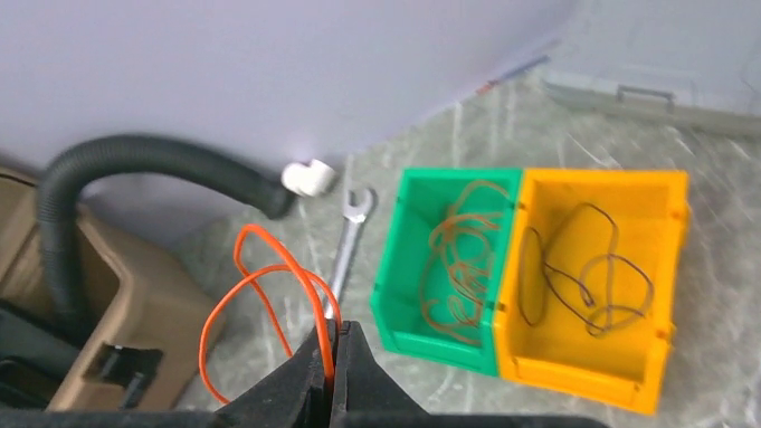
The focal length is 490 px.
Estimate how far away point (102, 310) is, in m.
0.71
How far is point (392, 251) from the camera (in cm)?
47.2
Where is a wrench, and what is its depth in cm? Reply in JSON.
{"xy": [360, 200], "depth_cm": 60.4}
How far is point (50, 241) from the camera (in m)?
0.59
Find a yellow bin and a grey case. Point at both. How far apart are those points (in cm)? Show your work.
Yellow bin: pixel (603, 365), depth ≈ 41.3 cm
Grey case: pixel (702, 64), depth ≈ 39.6 cm
Offset across the image ≈ 26.3 cm
Depth offset = 41.3 - 39.6 = 1.7 cm
Distance = √(offset across the image² + depth offset²) = √(26.3² + 1.7²) = 26.4 cm
